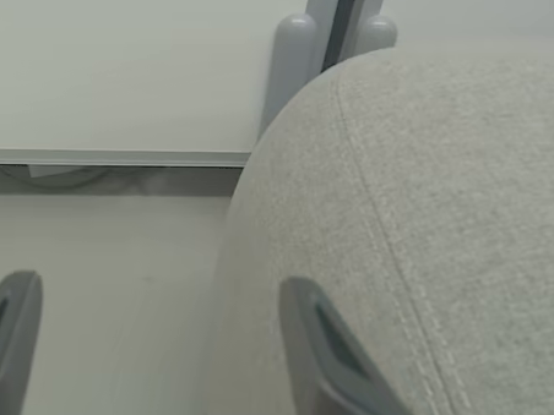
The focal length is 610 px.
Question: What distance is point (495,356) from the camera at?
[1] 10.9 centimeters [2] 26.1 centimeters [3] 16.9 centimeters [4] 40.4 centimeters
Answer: [3]

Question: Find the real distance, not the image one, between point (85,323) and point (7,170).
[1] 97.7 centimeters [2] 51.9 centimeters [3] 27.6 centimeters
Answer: [3]

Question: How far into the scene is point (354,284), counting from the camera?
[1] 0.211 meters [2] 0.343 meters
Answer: [1]

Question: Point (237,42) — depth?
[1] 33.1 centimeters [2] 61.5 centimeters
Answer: [2]

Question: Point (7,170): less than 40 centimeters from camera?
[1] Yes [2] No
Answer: [2]

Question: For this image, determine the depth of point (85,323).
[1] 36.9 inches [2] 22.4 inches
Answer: [2]

